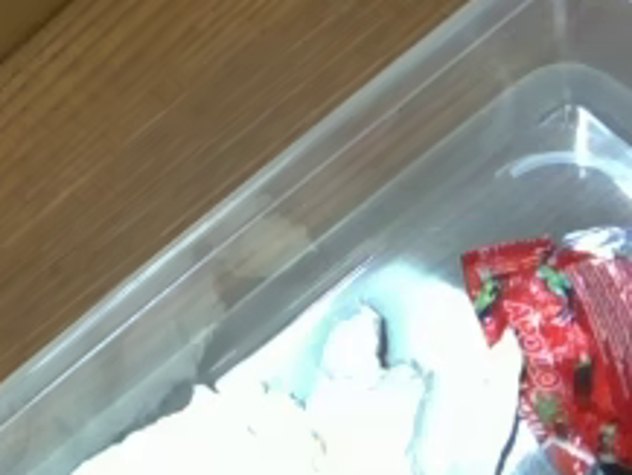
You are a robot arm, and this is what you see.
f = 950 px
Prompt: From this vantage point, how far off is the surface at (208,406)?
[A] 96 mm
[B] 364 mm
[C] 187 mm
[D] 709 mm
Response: B

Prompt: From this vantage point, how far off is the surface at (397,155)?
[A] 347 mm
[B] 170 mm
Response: A

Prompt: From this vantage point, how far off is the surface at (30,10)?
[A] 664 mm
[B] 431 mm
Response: B

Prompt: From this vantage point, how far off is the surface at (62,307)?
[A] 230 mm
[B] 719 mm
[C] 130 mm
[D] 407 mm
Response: D

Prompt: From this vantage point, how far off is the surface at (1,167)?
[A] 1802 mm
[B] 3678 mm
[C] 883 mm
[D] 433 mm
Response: D

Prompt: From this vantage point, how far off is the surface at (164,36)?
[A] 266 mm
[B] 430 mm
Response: B

